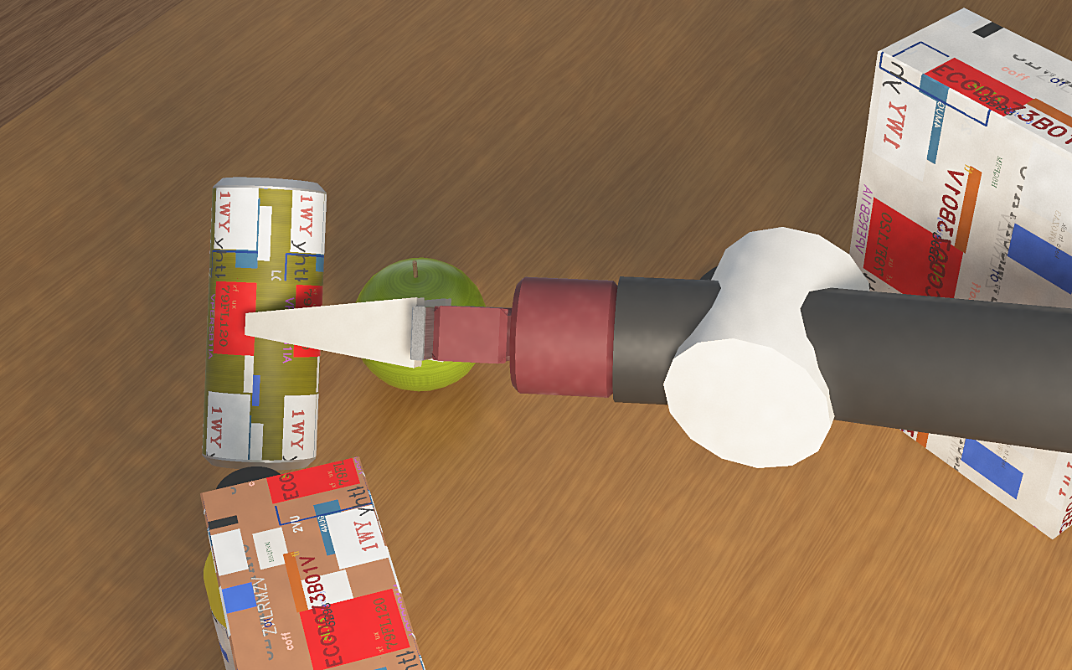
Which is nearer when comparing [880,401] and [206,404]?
[880,401]

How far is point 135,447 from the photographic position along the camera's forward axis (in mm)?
875

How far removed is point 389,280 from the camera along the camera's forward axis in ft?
2.86

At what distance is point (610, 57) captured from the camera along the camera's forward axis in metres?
1.16

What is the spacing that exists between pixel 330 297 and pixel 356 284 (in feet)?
0.06

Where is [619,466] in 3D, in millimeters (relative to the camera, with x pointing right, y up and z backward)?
(45, -71, -857)

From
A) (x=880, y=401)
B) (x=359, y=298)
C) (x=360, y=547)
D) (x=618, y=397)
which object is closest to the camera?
(x=360, y=547)

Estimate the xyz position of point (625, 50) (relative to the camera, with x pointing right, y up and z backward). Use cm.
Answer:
(6.6, 21.0, -116.9)

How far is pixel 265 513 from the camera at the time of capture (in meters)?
0.56

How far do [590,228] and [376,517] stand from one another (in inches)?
19.16

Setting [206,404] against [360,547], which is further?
[206,404]

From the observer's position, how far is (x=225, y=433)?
726 mm

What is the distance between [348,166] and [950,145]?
45.6 centimetres

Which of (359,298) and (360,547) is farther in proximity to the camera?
(359,298)

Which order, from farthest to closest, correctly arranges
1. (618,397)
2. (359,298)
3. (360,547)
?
(359,298)
(618,397)
(360,547)

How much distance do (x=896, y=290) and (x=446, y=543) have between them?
0.27 m

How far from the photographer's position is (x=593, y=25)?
1.20 meters

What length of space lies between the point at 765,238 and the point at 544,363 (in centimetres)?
11.8

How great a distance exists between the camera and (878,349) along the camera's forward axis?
0.66m

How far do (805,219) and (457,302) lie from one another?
0.27 meters

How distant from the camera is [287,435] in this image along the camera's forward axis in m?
0.73

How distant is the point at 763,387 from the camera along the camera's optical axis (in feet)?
2.25

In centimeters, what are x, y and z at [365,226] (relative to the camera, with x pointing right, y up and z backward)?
(-11.0, 7.0, -101.9)
